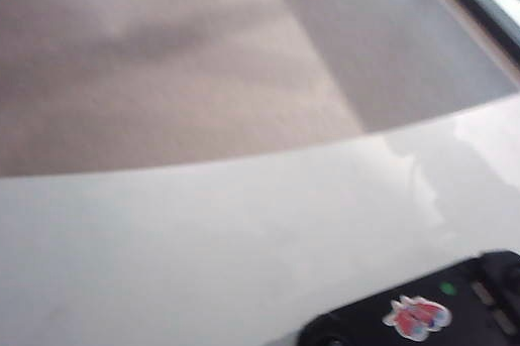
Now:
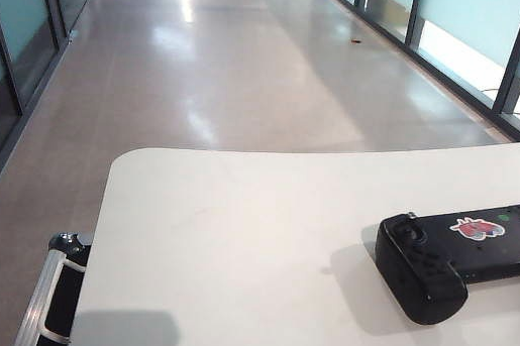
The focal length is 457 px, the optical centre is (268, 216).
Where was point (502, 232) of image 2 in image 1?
[446, 319]
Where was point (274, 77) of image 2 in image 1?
out of view
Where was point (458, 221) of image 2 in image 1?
[394, 305]
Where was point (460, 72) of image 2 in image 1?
out of view
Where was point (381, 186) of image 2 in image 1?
[302, 220]
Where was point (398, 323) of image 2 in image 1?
out of view
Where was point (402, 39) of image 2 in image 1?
out of view
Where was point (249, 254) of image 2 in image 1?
out of view
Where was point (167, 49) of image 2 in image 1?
out of view
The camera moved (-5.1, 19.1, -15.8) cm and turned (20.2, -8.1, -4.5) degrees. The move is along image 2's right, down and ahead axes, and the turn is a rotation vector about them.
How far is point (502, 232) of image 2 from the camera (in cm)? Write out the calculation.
Match in image 1: (446, 319)
Lens distortion: small
Corrected for the turn = (446, 319) rotated by (-20.2, 8.1, 4.5) degrees = (548, 550)
Parallax in y = 550 - 232 = 318 px
Pixels from centre = 550 - 216 = 334 px
Depth = (focal length * move down - pixels from centre * move ahead) / parallax = (457 * 19.1 - 334 * (-15.8)) / 318 = (8728.7 - (-5277.2)) / 318 = 14005.9 / 318 = 44.0 cm
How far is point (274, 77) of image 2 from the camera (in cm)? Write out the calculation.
Match in image 1: out of view, so can't triangulate
Depth by eye ≈ 284.3 cm
